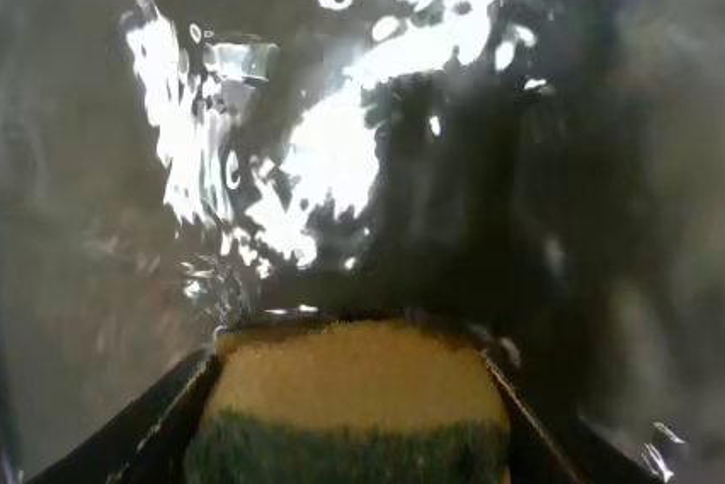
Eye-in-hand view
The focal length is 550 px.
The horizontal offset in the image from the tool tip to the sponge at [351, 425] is 0.1 cm right.
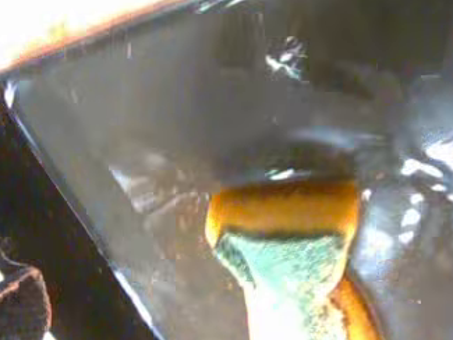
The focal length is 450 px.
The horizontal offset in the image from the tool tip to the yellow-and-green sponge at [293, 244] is 1.1 cm right.
